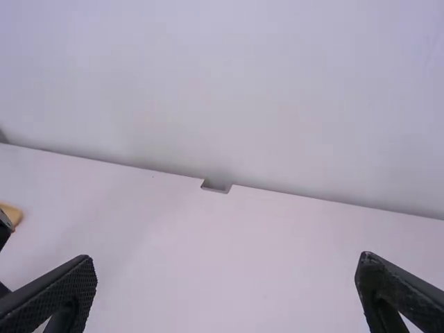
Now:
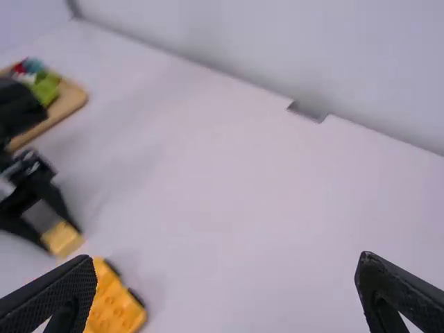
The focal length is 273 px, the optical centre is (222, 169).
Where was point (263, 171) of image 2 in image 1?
[189, 243]
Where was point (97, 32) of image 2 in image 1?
[25, 153]
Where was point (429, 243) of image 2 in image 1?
[316, 265]
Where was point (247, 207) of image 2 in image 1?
[180, 276]
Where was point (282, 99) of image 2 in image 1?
[195, 180]
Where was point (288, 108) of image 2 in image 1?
[202, 187]
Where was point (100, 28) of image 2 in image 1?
[27, 148]
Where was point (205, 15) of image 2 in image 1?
[120, 128]
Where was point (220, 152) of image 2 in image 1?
[151, 237]
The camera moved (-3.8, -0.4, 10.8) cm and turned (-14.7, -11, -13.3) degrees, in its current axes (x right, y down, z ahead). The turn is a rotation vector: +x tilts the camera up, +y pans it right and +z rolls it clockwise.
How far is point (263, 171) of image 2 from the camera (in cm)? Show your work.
Same point in image 1: (189, 243)
Lens distortion: small
Without the rotation = (189, 243) rotated by (14.7, 11, 13.3) degrees = (234, 168)
Parallax in x = 234 - 263 = -29 px
Pixels from centre = 234 - 222 = 12 px
Depth = (focal length * move right - pixels from centre * move ahead) / parallax = (273 * (-3.8) - 12 * 10.8) / (-29) = (-1037.4 - 129.6) / (-29) = -1167 / (-29) = 40.2 cm
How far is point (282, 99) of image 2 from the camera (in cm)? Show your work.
Same point in image 1: (195, 180)
Lens distortion: small
Without the rotation = (195, 180) rotated by (14.7, 11, 13.3) degrees = (254, 109)
Parallax in x = 254 - 282 = -28 px
Pixels from centre = 254 - 222 = 32 px
Depth = (focal length * move right - pixels from centre * move ahead) / parallax = (273 * (-3.8) - 32 * 10.8) / (-28) = (-1037.4 - 345.6) / (-28) = -1383 / (-28) = 49.4 cm
